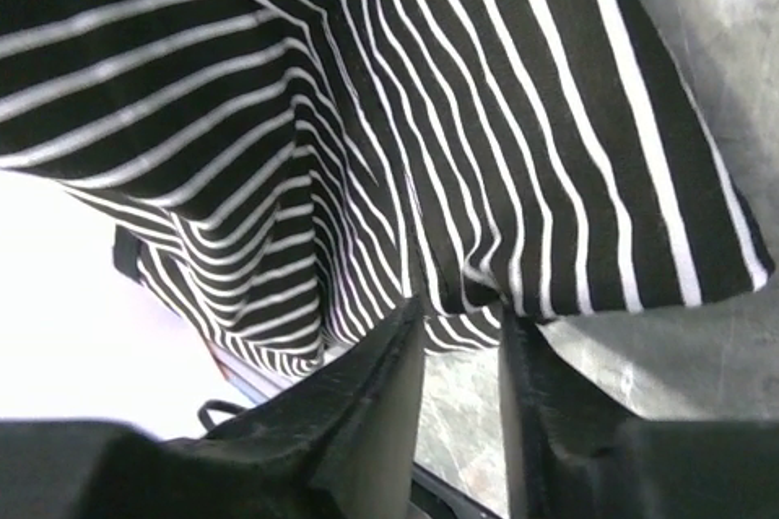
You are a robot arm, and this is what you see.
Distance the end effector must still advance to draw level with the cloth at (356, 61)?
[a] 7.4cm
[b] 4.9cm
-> [b] 4.9cm
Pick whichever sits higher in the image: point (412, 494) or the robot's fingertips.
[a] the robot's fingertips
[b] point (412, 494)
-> [a] the robot's fingertips
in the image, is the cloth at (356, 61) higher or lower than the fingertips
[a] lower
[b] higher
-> [b] higher
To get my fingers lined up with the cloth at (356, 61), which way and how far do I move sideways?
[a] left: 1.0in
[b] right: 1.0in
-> [a] left: 1.0in
